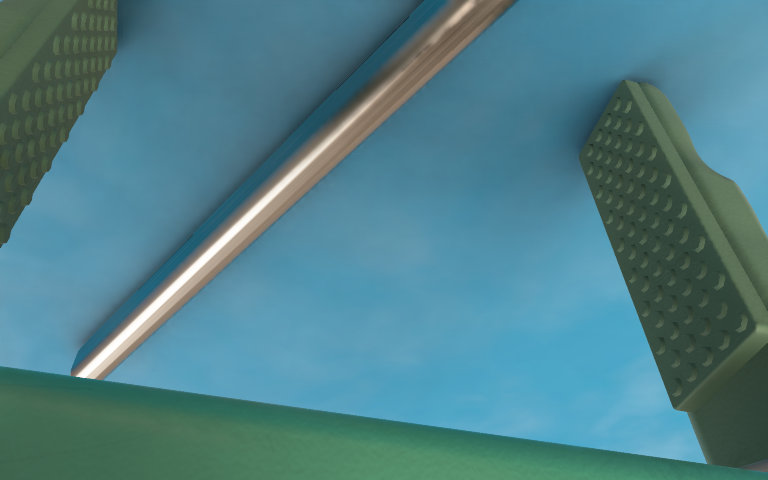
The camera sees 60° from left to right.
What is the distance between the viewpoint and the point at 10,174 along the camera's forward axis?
9.3 cm

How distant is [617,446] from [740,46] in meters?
0.174

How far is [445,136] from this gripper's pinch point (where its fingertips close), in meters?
0.025

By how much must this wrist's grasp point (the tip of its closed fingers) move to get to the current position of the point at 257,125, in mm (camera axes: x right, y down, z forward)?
(-27, 11, 12)

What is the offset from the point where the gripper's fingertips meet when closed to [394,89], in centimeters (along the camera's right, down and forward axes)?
(0.4, 0.7, -1.1)

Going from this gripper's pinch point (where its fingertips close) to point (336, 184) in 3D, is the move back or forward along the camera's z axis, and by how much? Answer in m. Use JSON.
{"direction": "forward", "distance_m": 0.025}

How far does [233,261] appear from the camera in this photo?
0.552ft

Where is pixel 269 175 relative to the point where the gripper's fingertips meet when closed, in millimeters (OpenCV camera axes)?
(-24, 22, 8)

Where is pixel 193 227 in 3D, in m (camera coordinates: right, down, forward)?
(-0.051, -0.003, 0.177)

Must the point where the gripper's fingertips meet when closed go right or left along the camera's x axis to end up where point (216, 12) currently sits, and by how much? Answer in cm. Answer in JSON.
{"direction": "left", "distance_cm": 3.2}

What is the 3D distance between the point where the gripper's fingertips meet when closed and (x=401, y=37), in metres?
0.014

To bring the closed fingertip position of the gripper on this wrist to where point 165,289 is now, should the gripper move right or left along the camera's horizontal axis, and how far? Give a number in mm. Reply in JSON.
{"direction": "left", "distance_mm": 55}

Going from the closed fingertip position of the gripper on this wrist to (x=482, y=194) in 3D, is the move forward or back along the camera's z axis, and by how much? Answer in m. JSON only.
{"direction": "forward", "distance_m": 0.027}

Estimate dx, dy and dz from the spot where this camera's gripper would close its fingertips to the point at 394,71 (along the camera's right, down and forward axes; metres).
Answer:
(0.004, 0.004, -0.013)

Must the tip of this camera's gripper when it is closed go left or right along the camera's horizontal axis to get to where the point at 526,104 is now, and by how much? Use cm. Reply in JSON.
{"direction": "right", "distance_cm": 3.4}

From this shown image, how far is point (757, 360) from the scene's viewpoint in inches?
3.81

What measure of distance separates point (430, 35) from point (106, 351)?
13.4cm

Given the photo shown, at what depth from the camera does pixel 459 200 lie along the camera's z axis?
0.557 feet

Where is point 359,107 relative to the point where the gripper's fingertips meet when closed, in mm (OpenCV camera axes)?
(-3, 10, -8)
